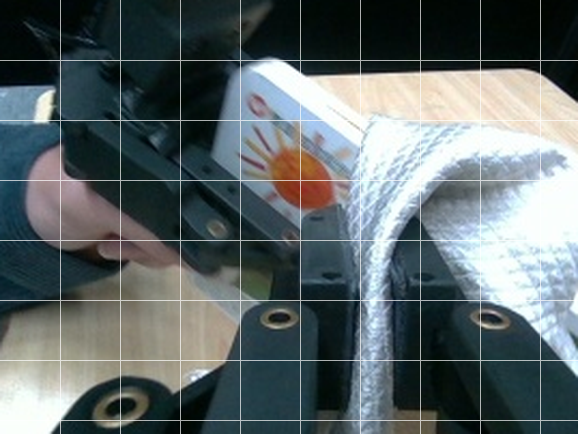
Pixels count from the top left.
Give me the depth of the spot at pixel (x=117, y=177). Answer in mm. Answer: Around 145 mm.
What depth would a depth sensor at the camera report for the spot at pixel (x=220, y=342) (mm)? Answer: Approximately 280 mm.
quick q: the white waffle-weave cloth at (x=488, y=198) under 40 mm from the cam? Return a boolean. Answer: false
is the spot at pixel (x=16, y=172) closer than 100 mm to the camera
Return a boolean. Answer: false
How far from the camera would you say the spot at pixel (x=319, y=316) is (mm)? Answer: 77 mm.
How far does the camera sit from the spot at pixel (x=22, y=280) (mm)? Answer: 224 mm from the camera.
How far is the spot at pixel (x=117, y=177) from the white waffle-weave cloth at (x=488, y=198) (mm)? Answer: About 107 mm apart.
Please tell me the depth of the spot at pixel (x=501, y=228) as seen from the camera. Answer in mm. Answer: It's about 93 mm away.
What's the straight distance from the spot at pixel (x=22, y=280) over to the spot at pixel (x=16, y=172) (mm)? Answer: About 56 mm apart.
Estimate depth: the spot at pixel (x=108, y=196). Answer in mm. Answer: 156 mm.
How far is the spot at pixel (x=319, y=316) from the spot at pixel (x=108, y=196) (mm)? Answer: 104 mm
